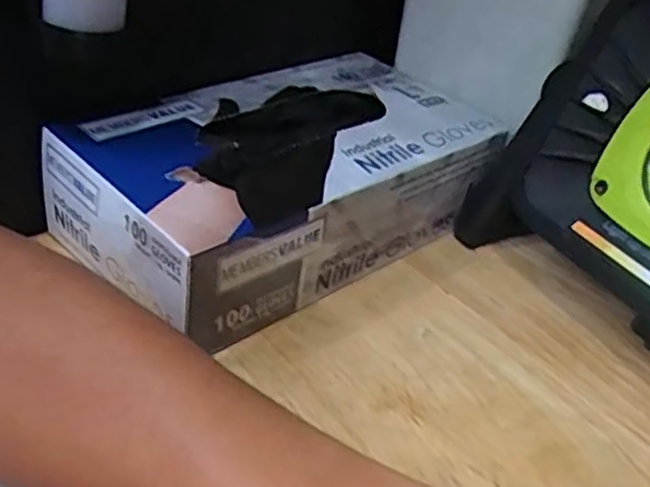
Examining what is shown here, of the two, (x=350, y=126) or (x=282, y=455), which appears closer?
(x=282, y=455)

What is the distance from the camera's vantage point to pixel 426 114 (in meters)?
0.399

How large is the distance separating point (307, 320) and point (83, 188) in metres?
0.122

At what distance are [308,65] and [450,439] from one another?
0.806ft

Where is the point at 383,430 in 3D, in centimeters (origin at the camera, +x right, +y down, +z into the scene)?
(2.5, 7.9, 29.5)

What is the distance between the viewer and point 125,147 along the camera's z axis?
13.57 inches

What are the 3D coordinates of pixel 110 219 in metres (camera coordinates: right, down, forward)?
(-0.093, -0.010, 0.307)

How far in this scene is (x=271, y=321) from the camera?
33.9cm

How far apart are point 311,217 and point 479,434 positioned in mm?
119

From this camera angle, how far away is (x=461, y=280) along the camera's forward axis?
390 mm

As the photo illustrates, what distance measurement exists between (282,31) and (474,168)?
0.426 feet

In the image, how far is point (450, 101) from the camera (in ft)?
1.360

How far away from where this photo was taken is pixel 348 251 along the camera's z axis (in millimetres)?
353

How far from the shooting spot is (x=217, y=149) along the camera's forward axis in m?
0.333

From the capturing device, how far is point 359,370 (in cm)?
32.3

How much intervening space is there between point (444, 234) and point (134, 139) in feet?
0.602

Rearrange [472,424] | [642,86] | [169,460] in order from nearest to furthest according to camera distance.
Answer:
1. [169,460]
2. [472,424]
3. [642,86]

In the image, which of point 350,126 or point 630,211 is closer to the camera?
point 630,211

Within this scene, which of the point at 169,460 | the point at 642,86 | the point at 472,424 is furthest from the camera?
the point at 642,86

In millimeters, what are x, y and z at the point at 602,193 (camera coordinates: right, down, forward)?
(134, -24, 347)

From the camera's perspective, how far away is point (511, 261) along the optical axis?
409mm

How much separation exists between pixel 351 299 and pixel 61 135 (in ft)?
0.533

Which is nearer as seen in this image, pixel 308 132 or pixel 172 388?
pixel 172 388
